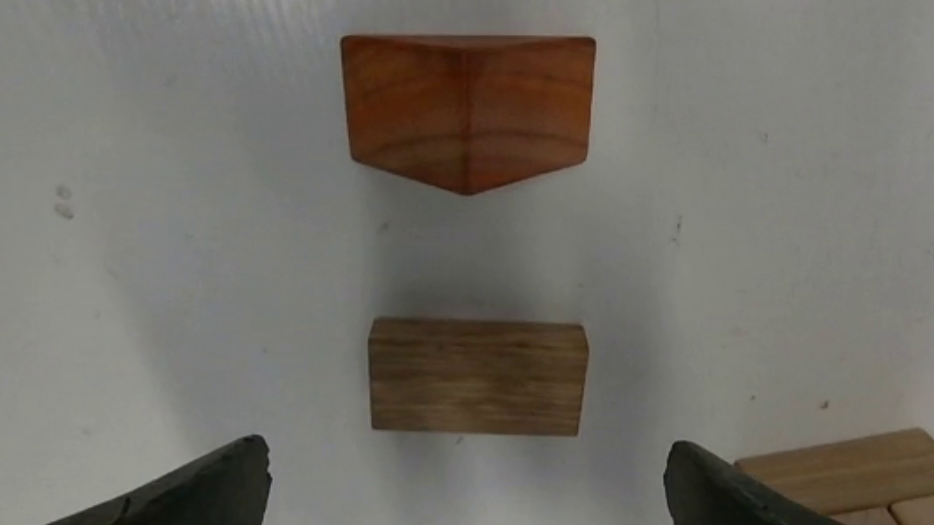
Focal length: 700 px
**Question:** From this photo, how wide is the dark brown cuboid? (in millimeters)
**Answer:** 32 millimetres.

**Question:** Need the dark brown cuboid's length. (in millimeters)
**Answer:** 59 millimetres.

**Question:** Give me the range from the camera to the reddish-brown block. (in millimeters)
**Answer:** 143 millimetres.

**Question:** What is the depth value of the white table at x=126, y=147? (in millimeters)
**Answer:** 172 millimetres.

